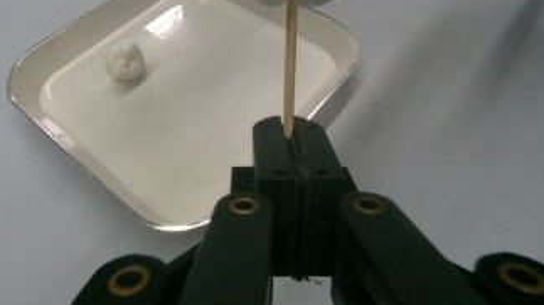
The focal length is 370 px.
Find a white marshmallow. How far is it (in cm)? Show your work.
Position in the image: (122, 58)
Endpoints: (116, 44), (133, 79)
Span in the image = √((133 - 116)² + (79 - 44)²) = 39 px
True span ≈ 2.0 cm
Distance = focal length × true span / span in the image = 370 × 2.0 / 39 = 19.0 cm
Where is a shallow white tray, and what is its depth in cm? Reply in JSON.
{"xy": [152, 132], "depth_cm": 19.2}
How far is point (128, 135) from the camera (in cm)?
19.2
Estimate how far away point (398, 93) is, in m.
0.20
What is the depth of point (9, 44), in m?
0.24
